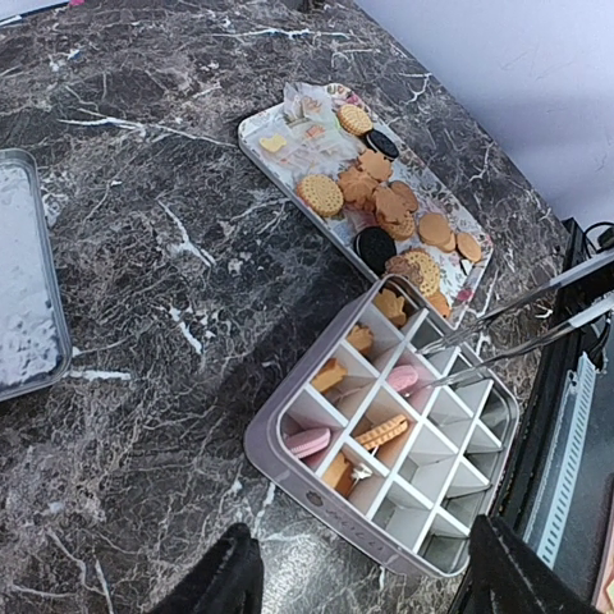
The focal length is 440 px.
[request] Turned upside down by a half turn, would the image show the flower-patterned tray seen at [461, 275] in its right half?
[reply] no
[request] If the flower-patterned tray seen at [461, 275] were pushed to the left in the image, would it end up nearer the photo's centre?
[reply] yes
